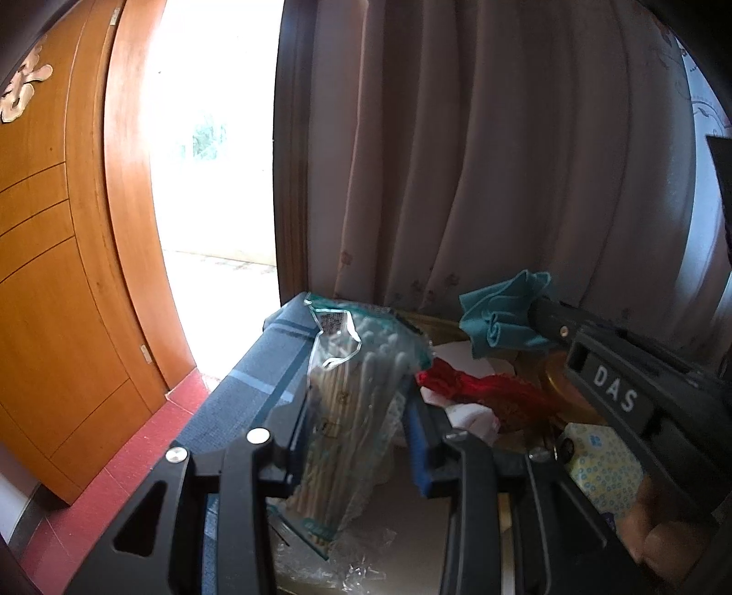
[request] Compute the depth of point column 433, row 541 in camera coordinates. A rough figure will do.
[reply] 14 centimeters
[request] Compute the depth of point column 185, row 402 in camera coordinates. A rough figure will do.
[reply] 104 centimeters
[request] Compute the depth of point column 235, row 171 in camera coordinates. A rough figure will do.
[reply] 171 centimeters
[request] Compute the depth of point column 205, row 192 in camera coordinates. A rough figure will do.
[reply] 181 centimeters
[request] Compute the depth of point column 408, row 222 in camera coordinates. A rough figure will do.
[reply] 31 centimeters
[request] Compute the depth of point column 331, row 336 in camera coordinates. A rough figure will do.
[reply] 11 centimeters
